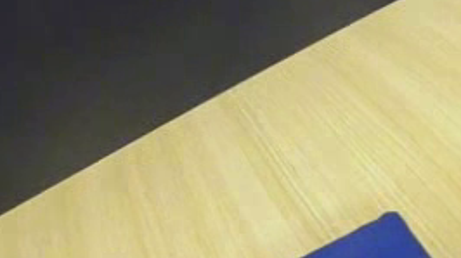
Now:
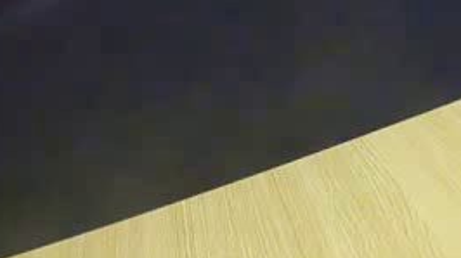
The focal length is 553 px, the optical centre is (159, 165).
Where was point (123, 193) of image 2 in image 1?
[175, 89]
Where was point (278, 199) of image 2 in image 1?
[332, 71]
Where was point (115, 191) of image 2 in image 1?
[166, 88]
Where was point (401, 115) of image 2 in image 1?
out of view
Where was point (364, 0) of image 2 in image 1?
out of view
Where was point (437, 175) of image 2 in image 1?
out of view
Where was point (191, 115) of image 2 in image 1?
out of view
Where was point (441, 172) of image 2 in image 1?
out of view
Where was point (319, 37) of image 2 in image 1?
out of view
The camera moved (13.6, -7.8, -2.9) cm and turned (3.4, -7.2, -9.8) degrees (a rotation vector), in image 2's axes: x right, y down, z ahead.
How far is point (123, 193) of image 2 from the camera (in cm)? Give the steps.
Same point in image 1: (175, 89)
Lens distortion: too large to triangulate
Depth by eye ≈ 58.5 cm
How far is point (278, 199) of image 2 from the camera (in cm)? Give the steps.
Same point in image 1: (332, 71)
Lens distortion: too large to triangulate
Depth by eye ≈ 53.7 cm
